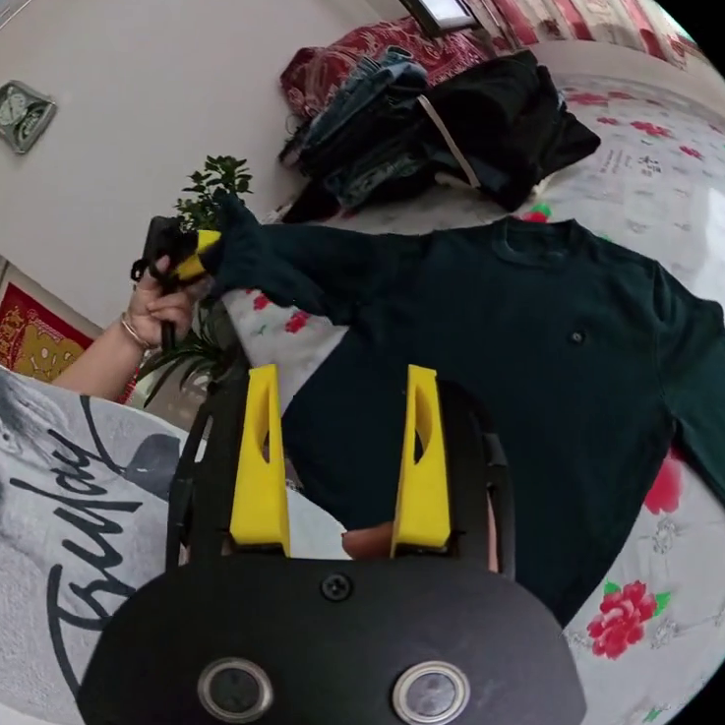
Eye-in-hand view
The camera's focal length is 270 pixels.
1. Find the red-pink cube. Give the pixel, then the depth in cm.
not found
2. Which one's further back, the surface at <447, 198> or the dark green long sleeve located at <541, 354>?
the surface at <447, 198>
